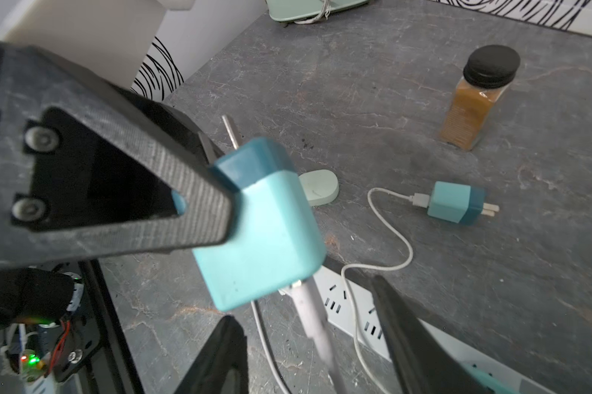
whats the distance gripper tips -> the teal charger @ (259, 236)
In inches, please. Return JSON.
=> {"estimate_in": 1.6}
